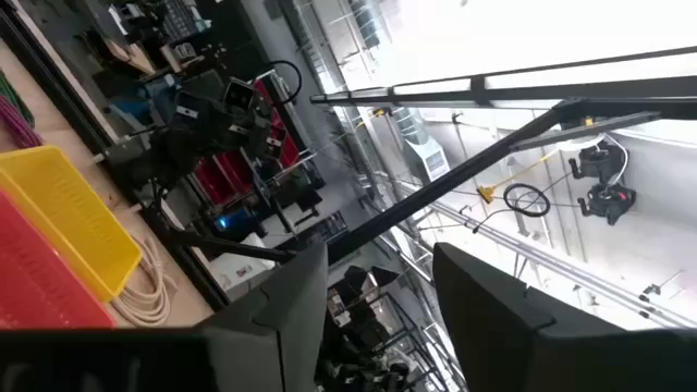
Query: remaining end effector advance to the yellow basket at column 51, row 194? I need it in m. No need to be exact. Just the number.
Result: 0.26
Query: Would you say the yellow basket is left or right of the gripper?
Result: left
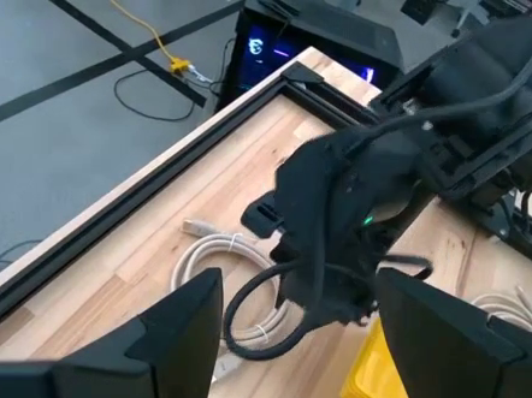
Query: remaining end effector advance to the yellow basket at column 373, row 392? I need it in m. No need to be exact. Just the number.
Result: 0.18
Query: Would you say the yellow basket is left or right of the gripper?
Result: right
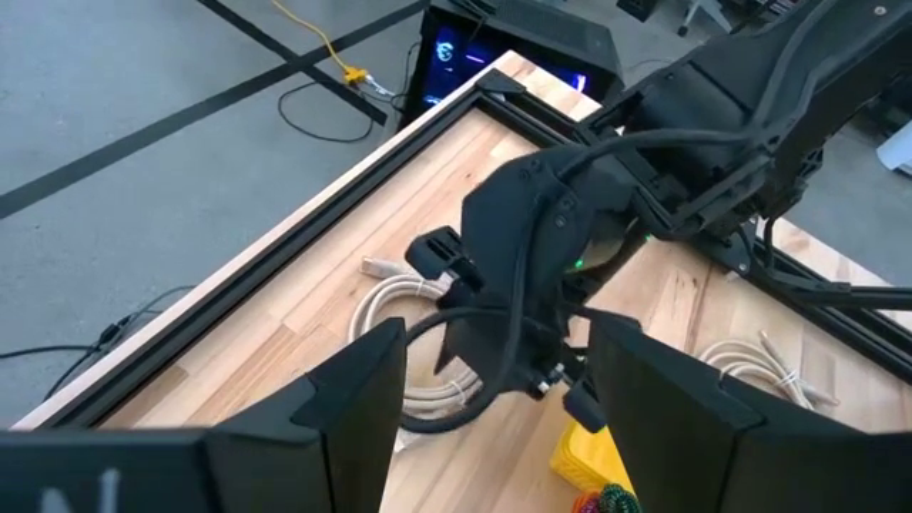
Query: remaining end effector advance to the yellow basket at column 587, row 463? I need it in m. No need to be exact. Just the number.
Result: 0.19
Query: Would you say the yellow basket is left or right of the gripper?
Result: right
